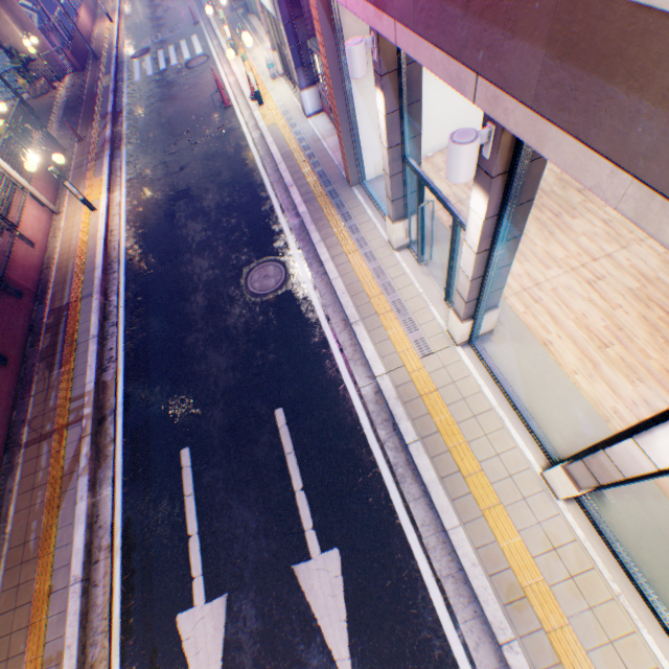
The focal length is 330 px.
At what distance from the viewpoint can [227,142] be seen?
12.9 meters

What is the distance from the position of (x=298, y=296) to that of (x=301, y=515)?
4.82 meters

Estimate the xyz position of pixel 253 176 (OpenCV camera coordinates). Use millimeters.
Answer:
(-2755, -5385, 11375)

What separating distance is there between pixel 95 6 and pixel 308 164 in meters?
33.6

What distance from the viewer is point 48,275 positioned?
10.7m

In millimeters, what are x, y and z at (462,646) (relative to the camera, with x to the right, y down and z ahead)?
(1766, 4303, 4613)

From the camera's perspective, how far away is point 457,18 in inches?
117

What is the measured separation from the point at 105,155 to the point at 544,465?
1849cm

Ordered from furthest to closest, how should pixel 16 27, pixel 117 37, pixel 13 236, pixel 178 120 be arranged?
pixel 117 37
pixel 16 27
pixel 178 120
pixel 13 236

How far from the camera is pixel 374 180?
959 cm

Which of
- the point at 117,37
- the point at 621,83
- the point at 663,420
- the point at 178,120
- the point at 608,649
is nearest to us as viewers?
the point at 621,83

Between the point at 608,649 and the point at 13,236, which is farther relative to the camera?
the point at 13,236

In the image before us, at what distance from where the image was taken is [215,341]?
26.9ft

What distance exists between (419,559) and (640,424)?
12.1ft

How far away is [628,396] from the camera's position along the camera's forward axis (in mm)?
5504

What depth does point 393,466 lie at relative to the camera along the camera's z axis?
233 inches

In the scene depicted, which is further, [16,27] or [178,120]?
[16,27]

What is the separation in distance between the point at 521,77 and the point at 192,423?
7539 mm

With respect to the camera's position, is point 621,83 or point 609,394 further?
point 609,394

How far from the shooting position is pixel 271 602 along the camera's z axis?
5.33 meters

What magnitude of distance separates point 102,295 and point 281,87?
428 inches

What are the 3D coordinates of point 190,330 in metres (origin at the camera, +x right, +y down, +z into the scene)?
(-3.67, -0.09, 8.53)

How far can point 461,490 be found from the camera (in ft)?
17.5
